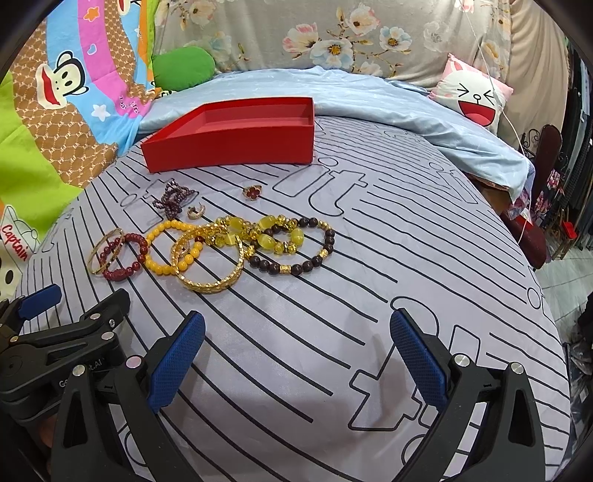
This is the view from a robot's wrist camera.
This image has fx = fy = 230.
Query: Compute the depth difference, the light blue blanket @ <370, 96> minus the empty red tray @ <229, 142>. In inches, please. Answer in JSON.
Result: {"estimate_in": 11.7}
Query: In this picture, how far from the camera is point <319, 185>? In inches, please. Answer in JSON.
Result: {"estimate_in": 9.5}
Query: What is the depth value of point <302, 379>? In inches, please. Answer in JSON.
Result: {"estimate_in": 4.4}
